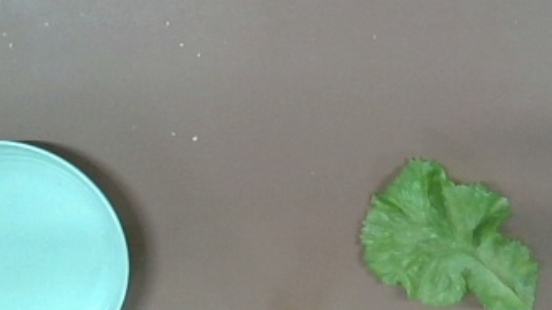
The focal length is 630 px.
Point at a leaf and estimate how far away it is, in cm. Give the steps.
Position in the image: (433, 239)
Edges: (371, 204), (534, 285)
Apparent span = √((534 - 371)² + (285 - 204)²) = 182 px
Real span ≈ 15.8 cm
Depth = focal length · real span / apparent span = 630 · 15.8 / 182 = 54.7 cm
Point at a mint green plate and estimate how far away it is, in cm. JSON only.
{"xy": [5, 255], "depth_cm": 52.6}
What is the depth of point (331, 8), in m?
0.500
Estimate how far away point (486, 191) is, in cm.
51.0
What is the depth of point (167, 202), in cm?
52.5
